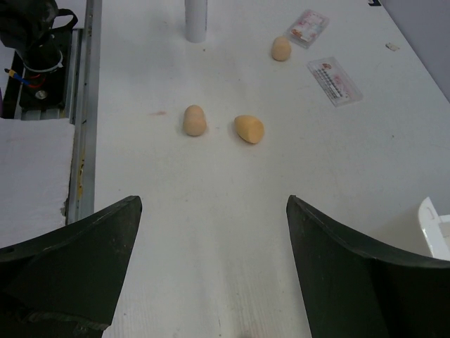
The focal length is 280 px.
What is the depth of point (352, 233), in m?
0.094
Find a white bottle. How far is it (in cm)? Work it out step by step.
Pixel: (195, 28)
Edge pixels: (185, 21), (206, 21)
Span in the image = 206 − 185 = 21 px
Physical span ≈ 4.1 cm
Depth = focal length × physical span ÷ span in the image = 280 × 4.1 ÷ 21 = 54.7 cm
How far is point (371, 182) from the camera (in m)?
0.464
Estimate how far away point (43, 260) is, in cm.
7.1
